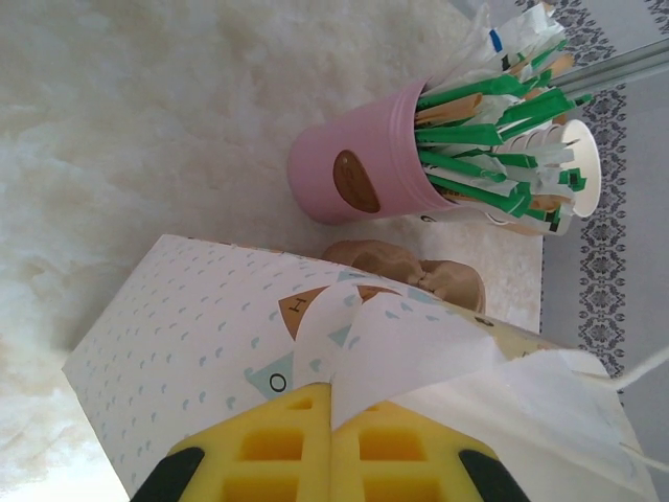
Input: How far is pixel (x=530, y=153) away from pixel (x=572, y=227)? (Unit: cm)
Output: Approx. 53.6 cm.
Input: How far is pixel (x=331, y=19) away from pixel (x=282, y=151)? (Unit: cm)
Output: Approx. 16.8 cm.
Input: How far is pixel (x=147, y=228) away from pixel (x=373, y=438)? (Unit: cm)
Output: Approx. 29.2 cm.
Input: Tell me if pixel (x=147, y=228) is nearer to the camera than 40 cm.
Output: Yep.
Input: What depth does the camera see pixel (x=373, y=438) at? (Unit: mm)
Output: Approx. 71 mm.
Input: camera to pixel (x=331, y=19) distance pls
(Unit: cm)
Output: Approx. 44.3 cm.
